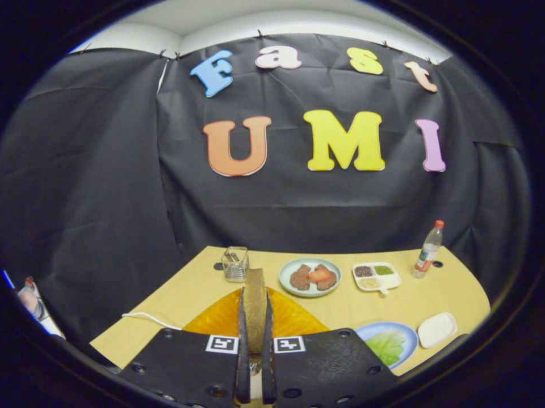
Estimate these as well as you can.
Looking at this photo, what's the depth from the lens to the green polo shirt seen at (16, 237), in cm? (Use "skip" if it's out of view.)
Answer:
skip
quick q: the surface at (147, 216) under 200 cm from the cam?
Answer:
yes
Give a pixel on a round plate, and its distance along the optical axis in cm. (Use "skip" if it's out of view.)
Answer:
(310, 277), 53.7 cm
